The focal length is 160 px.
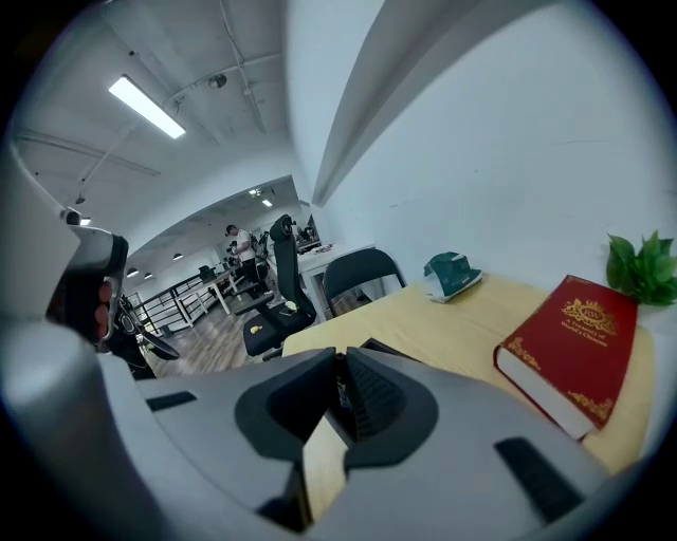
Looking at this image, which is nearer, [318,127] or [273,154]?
[318,127]

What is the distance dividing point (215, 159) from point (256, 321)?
3.296 meters

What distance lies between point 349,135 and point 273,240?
981mm

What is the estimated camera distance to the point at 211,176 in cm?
231.6

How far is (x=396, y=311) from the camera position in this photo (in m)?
0.400

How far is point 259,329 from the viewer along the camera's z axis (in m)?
1.091

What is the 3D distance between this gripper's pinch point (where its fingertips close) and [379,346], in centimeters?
8.2

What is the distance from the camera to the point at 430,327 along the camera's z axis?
0.306 m

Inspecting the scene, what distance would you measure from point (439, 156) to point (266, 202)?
490.3 cm

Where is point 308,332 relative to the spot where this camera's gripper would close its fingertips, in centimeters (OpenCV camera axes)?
(-8.9, 12.8, 33.3)

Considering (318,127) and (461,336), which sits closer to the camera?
(461,336)

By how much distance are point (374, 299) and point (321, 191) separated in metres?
1.617

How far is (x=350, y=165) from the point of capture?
41.10 inches

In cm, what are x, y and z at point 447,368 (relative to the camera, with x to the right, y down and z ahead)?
(17.1, 15.9, 20.5)

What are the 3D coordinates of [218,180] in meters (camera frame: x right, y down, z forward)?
(-2.347, -1.711, 2.367)

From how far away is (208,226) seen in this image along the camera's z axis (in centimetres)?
403.6

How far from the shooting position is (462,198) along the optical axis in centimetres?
39.0

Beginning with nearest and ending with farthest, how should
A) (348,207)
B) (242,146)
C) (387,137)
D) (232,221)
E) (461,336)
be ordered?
(461,336), (387,137), (348,207), (242,146), (232,221)

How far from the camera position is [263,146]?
244.1 centimetres

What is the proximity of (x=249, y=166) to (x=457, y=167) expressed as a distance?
11.081ft

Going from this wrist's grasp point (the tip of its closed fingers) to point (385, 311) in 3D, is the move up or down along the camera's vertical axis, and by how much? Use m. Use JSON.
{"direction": "down", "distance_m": 0.060}

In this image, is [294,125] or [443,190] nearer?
[443,190]

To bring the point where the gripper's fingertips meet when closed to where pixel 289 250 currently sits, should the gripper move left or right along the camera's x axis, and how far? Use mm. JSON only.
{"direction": "left", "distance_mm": 359}

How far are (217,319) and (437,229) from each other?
3.922m

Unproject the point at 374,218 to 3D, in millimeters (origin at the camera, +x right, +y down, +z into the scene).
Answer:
(222, -342, 1019)

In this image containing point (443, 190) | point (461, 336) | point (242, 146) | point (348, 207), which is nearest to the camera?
point (461, 336)

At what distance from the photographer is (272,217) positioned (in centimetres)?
454.8
